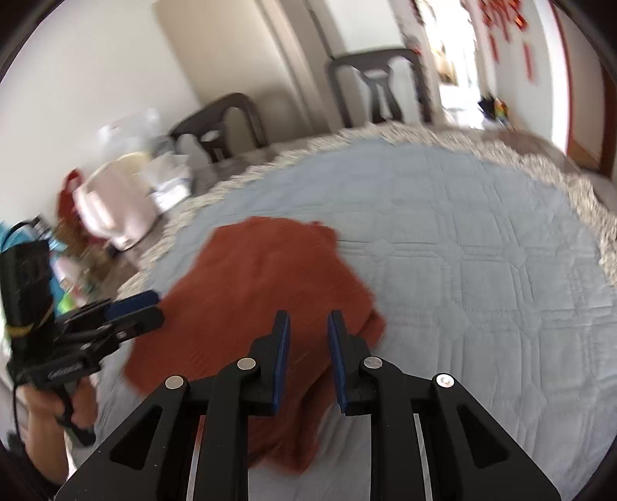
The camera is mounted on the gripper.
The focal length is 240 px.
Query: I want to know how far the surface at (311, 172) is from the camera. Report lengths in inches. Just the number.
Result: 13.3
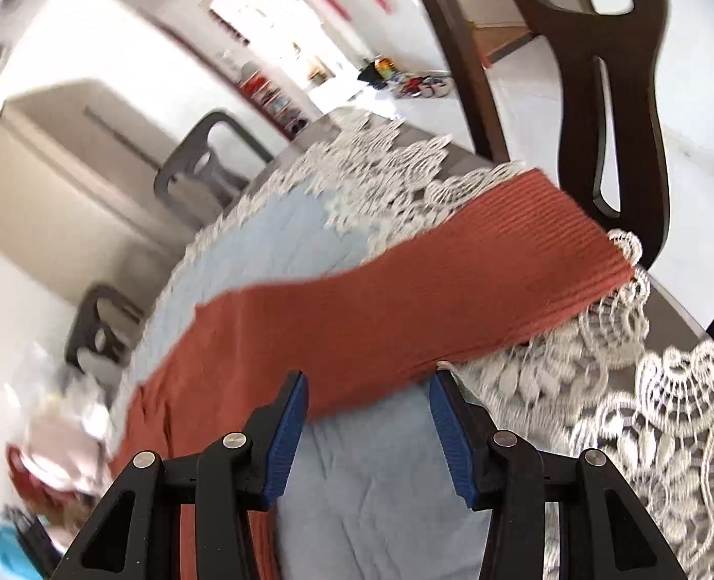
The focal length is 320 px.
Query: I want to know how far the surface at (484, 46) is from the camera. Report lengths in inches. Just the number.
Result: 64.7
